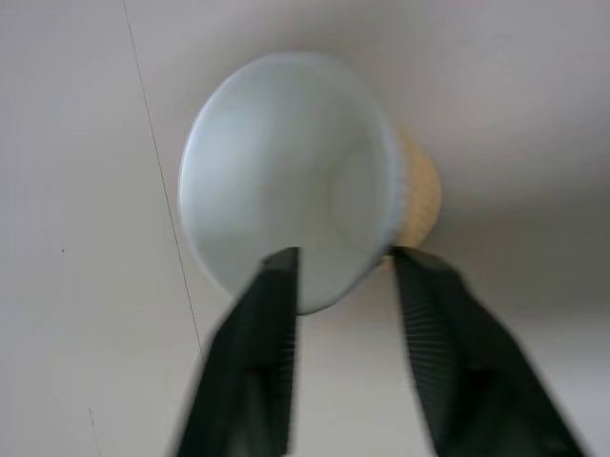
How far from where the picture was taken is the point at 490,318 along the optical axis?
7.2 centimetres

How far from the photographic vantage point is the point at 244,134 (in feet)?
0.39

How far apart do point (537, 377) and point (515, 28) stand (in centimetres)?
13.9

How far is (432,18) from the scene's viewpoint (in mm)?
159

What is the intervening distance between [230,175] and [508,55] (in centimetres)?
12.0

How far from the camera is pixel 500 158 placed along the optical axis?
0.497 ft

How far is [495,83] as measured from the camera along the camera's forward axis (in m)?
0.15

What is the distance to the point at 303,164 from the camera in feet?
0.45

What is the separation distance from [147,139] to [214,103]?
0.17 meters

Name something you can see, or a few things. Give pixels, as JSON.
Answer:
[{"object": "tapered white-and-tan paper cup", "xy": [295, 171]}]

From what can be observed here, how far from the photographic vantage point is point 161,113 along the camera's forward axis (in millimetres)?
253

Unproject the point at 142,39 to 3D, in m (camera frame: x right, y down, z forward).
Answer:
(-0.112, -0.133, 0.253)

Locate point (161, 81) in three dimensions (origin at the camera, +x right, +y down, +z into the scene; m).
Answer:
(-0.097, -0.102, 0.250)

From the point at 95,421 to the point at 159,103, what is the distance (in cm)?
29.8

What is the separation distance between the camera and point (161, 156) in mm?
258
